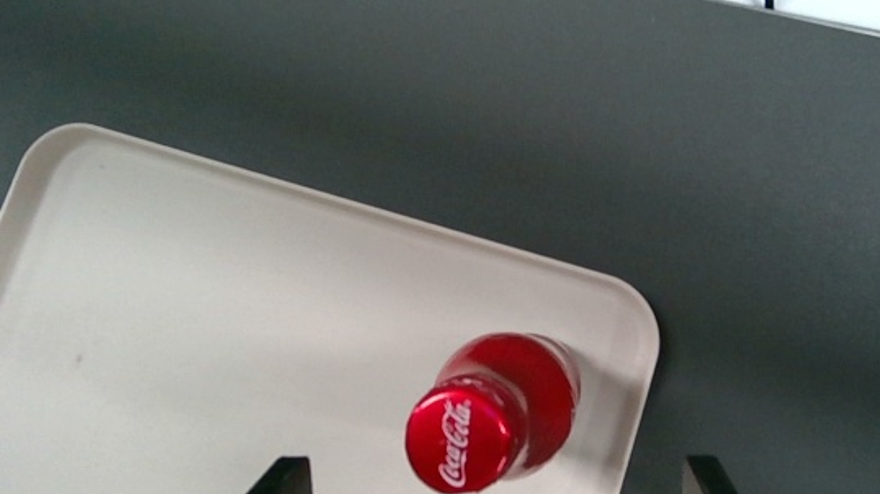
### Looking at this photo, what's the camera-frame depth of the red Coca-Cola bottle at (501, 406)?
155 millimetres.

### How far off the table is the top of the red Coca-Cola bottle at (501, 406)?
182 millimetres.

